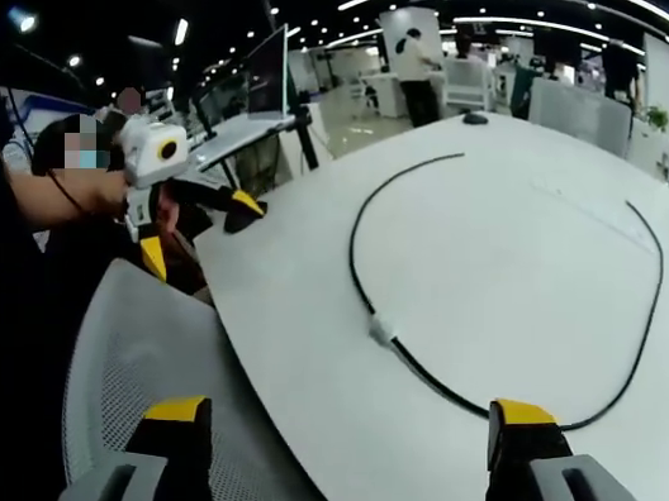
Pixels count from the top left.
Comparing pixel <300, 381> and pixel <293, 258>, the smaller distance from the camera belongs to pixel <300, 381>.
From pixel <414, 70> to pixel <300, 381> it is 357.4 cm.
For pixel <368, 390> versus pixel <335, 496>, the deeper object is pixel <368, 390>.
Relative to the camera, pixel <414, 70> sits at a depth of 268.5 cm.
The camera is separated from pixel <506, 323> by 23.2 cm.
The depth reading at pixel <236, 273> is 40.3 cm.
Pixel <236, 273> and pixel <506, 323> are 37.9 cm apart.
